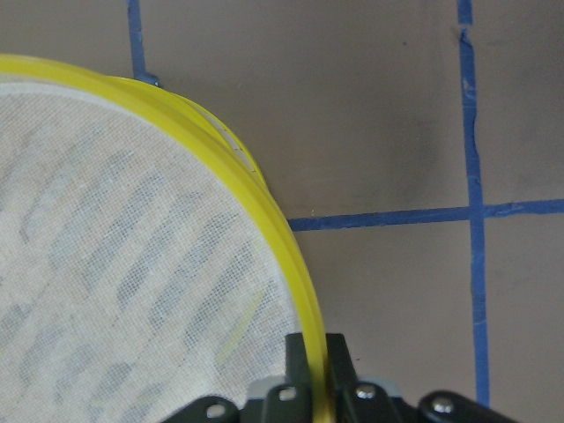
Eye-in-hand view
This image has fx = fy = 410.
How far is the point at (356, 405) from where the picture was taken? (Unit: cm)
approximately 11 cm
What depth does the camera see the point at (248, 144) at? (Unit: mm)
approximately 312 mm
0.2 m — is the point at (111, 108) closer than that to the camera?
yes
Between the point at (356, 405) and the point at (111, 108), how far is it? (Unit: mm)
approximately 140 mm
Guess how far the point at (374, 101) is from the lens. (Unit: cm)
approximately 30 cm
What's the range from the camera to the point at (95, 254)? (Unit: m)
approximately 0.18 m
